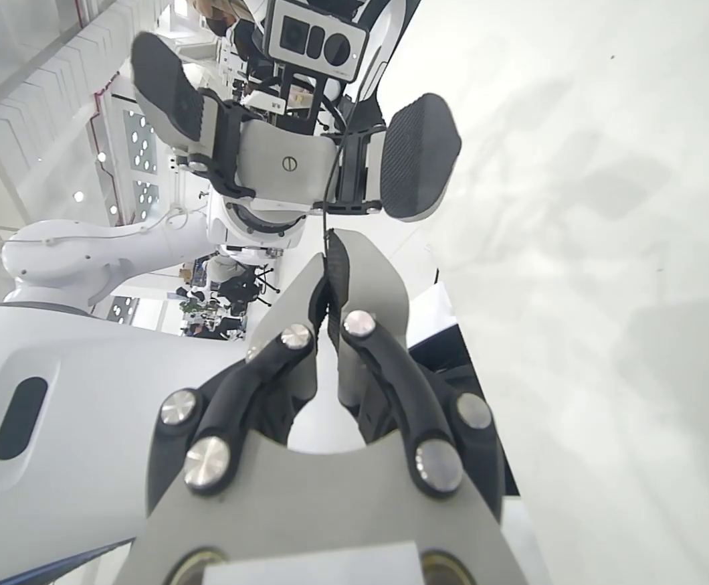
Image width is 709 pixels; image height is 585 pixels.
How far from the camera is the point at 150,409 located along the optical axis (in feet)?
1.140

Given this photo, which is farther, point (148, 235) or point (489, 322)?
point (148, 235)

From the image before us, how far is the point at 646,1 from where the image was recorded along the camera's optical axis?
174 millimetres

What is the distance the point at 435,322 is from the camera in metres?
0.791

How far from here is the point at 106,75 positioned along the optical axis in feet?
12.230

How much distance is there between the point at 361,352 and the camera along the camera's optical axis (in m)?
0.086

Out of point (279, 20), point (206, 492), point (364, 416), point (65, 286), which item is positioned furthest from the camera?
point (65, 286)

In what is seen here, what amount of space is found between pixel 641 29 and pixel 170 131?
0.275m

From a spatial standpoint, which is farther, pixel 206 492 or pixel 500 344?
pixel 500 344

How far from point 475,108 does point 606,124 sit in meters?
0.130

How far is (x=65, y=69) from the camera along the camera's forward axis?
10.221 ft

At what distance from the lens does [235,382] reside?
74mm

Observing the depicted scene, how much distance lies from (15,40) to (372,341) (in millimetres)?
5445

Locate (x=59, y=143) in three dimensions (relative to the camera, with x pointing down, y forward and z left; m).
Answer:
(-1.938, 3.442, 3.854)

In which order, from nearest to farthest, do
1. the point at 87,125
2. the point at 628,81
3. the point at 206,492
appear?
the point at 206,492 → the point at 628,81 → the point at 87,125

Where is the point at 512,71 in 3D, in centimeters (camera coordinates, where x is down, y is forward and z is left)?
(-19.6, 25.6, -14.1)

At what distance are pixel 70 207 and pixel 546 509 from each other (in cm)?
595.4

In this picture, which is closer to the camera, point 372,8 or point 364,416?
point 364,416

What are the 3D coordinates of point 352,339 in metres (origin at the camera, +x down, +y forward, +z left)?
(0.012, 0.087, 0.000)

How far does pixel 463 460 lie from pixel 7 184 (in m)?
4.812

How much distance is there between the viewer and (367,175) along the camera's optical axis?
0.535ft

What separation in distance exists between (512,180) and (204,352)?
1.405 feet

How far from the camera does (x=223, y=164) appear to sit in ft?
0.460
